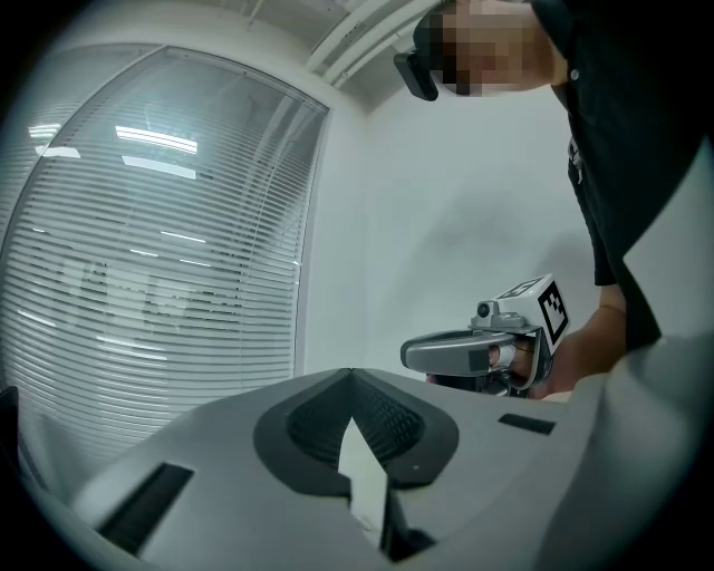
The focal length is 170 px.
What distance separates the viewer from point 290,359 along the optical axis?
0.51 metres

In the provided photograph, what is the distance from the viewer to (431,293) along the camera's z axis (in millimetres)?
547

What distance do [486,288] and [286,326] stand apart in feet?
2.06

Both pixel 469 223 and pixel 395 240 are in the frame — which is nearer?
pixel 469 223

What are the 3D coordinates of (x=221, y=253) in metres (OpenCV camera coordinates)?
(-0.397, -0.094, 0.413)

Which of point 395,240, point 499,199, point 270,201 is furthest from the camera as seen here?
point 395,240

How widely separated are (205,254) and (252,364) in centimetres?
34.7

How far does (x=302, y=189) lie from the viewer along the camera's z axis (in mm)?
624

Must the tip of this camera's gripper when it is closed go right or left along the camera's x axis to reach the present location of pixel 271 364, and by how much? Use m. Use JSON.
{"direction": "left", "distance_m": 0.272}

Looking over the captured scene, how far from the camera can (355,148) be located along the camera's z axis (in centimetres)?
86.8

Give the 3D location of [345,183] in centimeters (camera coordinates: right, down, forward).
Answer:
(-5.6, -51.2, 76.4)

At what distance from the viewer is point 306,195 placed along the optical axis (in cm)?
62.8

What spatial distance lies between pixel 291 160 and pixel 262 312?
639mm

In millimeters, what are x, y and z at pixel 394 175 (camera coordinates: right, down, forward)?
(188, -549, 739)

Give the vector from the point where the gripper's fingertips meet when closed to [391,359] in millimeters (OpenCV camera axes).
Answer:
(126, 235, 506)

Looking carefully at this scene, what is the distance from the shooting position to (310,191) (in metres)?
0.64

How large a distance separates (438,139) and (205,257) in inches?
39.45

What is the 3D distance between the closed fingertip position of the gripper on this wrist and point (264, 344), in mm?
474

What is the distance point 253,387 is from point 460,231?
81.9 centimetres

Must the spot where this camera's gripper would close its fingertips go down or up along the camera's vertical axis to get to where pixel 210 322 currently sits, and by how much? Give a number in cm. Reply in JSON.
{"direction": "down", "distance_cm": 4.9}

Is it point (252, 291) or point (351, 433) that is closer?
point (252, 291)

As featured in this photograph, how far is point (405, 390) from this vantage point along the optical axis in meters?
0.07

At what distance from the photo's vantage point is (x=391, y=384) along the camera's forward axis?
78 mm

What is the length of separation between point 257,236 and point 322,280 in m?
0.27

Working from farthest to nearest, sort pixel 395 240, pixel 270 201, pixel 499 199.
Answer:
pixel 395 240, pixel 270 201, pixel 499 199

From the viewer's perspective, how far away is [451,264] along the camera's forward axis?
50.8 cm

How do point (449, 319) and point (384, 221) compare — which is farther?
point (384, 221)
